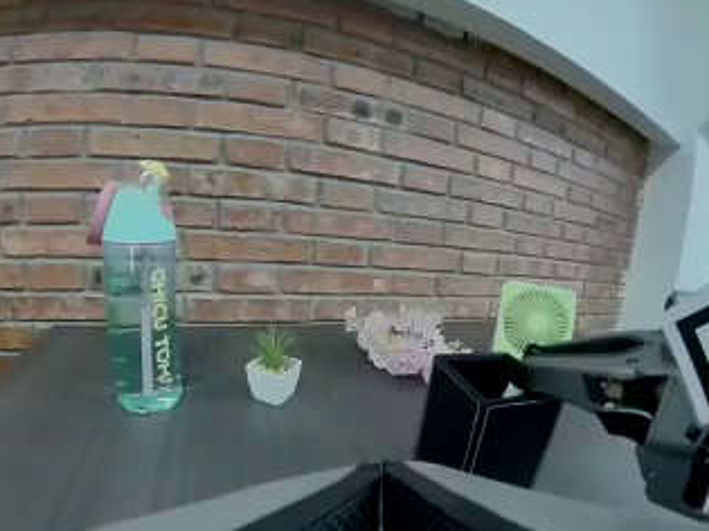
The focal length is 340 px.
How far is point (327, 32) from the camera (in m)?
0.56
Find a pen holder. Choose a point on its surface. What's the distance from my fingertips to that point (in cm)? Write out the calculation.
Where the fingertips would meet: pixel (412, 453), depth ≈ 11.0 cm
Pen holder: pixel (478, 430), depth ≈ 24.8 cm
Ahead = object depth - fingertip depth = 24.8 - 11.0 = 13.8 cm
Right of the fingertips ≈ 6.1 cm
Down from the fingertips ≈ 5.0 cm
Total distance = √(ahead² + right² + down²) = √(13.8² + 6.1² + 5.0²) = 15.9 cm
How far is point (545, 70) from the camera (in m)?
0.79
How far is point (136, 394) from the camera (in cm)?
32.6
